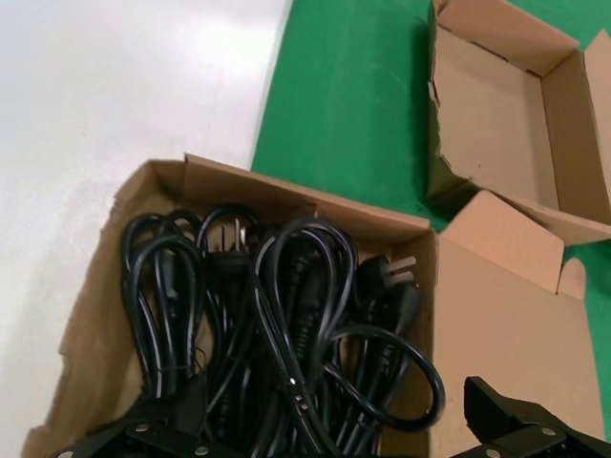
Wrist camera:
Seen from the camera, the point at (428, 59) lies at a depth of 41.6 cm.
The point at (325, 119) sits 34.0 cm from the camera.
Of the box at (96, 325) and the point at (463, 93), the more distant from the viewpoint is the point at (463, 93).
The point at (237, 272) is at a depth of 23.6 cm.
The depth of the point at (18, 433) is 20.2 cm.
